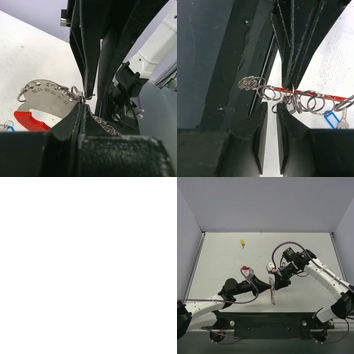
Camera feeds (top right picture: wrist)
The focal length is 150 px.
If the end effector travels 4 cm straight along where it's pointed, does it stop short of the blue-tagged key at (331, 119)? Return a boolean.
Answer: True
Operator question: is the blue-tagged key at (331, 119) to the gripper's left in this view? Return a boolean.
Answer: False
